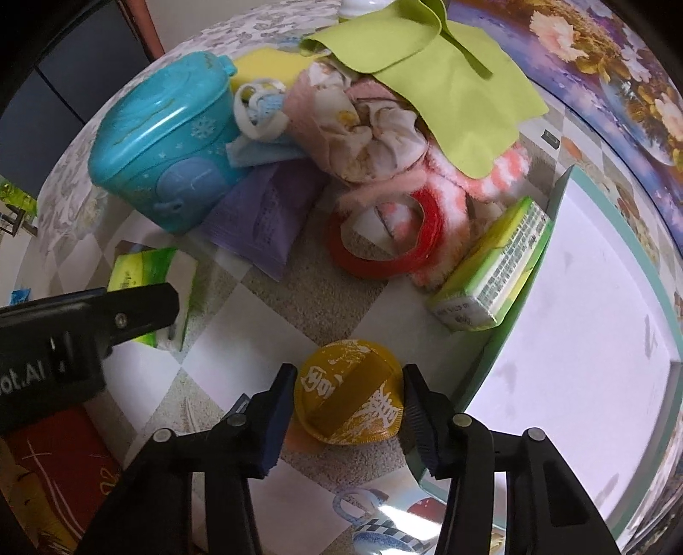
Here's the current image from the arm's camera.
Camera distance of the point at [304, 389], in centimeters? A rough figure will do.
11 cm
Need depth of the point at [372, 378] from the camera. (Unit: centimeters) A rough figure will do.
11 cm
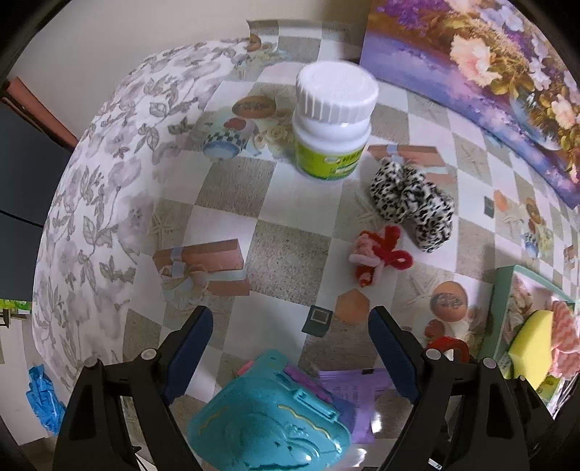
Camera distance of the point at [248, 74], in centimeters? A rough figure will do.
24 cm
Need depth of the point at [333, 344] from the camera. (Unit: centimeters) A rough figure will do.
17 cm
